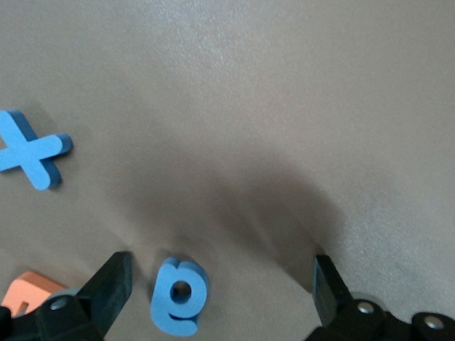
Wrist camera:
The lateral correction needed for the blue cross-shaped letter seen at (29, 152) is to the left.
